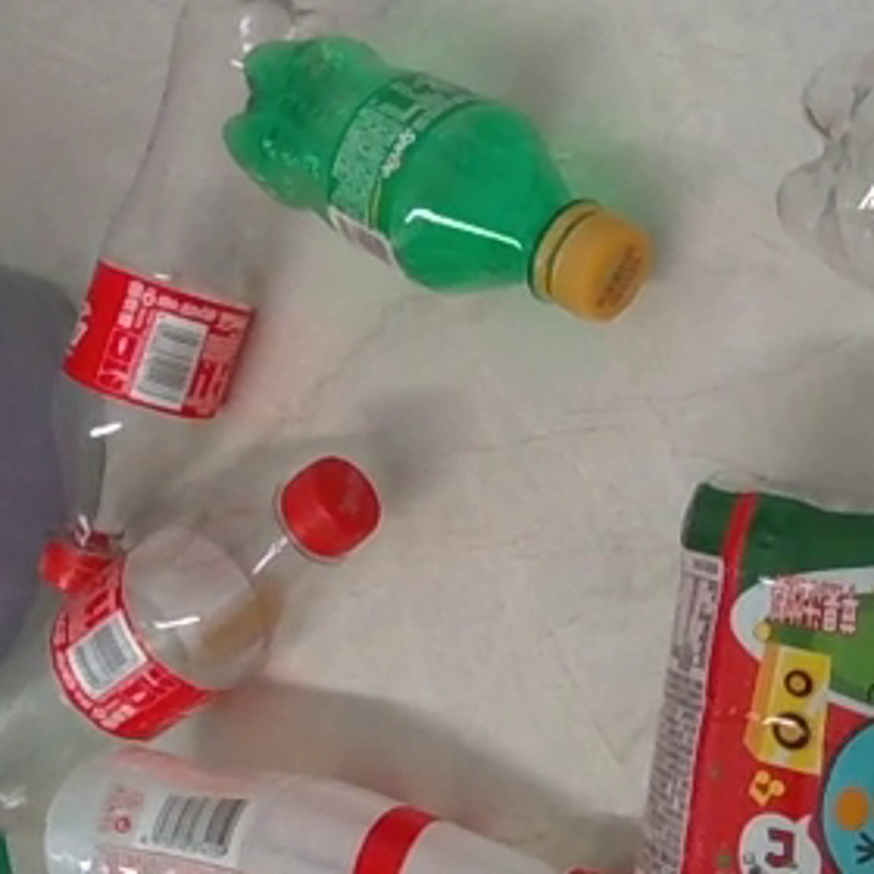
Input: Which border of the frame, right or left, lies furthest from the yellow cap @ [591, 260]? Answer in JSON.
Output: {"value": "left"}
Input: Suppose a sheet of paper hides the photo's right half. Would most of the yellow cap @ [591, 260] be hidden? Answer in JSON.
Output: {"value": "yes"}
